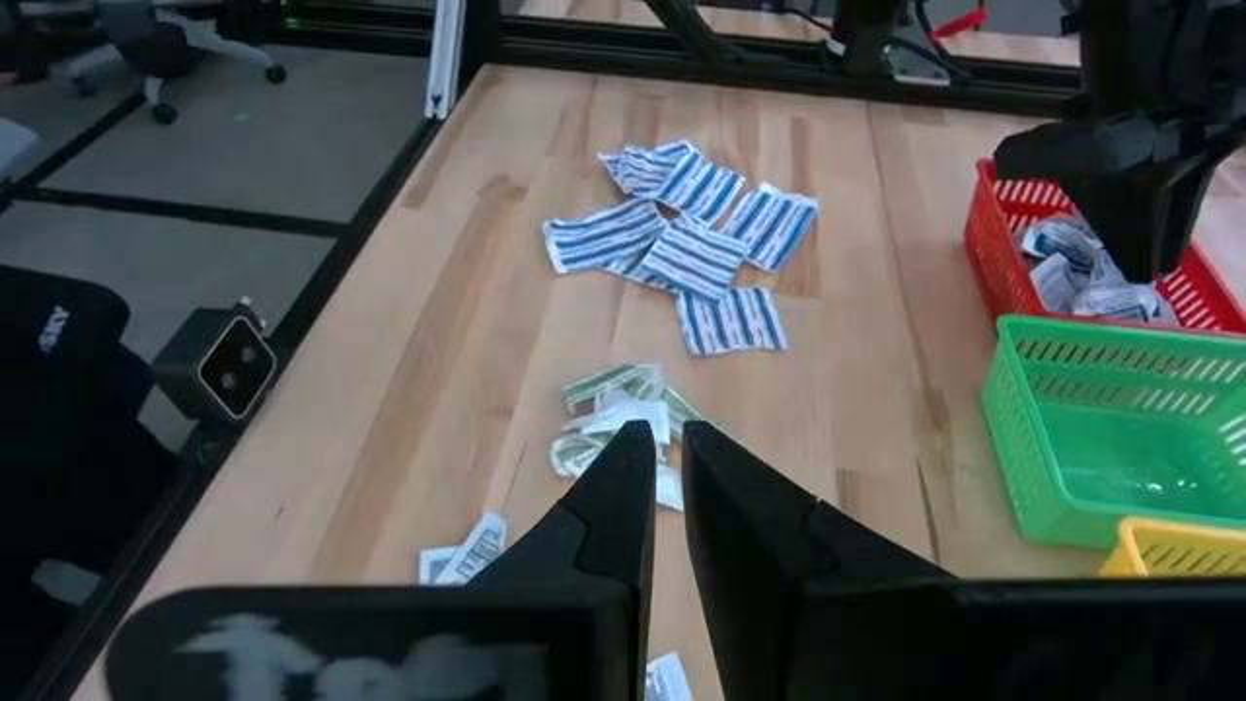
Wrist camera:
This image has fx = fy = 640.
Determine the length of the white blue-printed packet at (729, 324). Round it.
My estimate is 6 cm.
